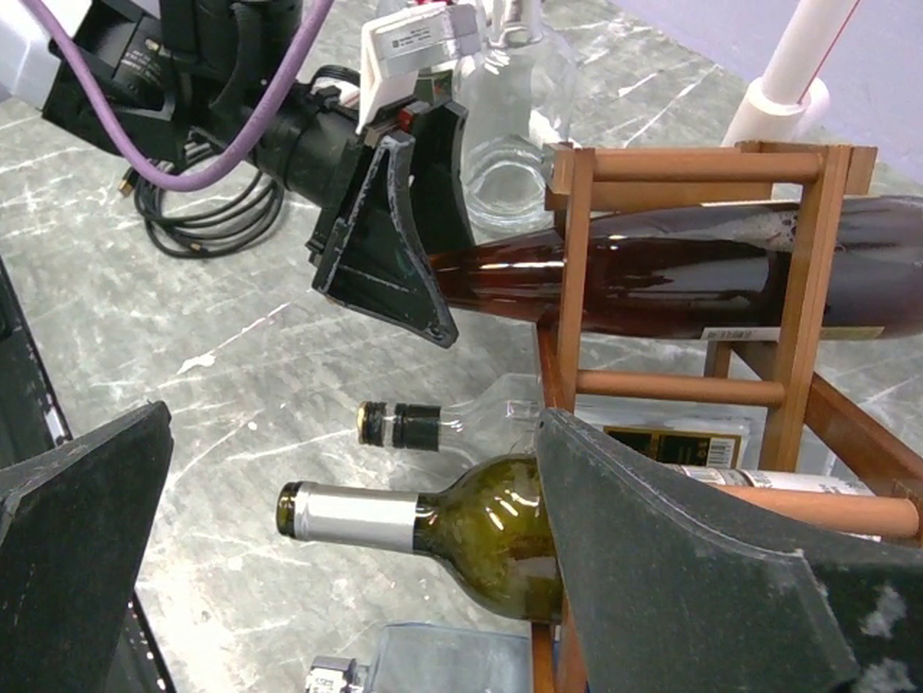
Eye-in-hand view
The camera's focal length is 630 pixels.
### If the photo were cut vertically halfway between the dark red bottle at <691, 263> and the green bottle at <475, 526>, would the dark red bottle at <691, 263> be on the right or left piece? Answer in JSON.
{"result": "right"}

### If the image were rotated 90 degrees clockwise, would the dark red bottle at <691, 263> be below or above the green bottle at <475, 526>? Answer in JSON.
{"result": "below"}

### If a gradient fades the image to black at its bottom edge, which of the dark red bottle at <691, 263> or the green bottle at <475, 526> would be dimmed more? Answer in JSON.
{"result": "the green bottle"}

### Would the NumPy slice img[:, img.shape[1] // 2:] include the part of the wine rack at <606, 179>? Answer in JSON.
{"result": "yes"}

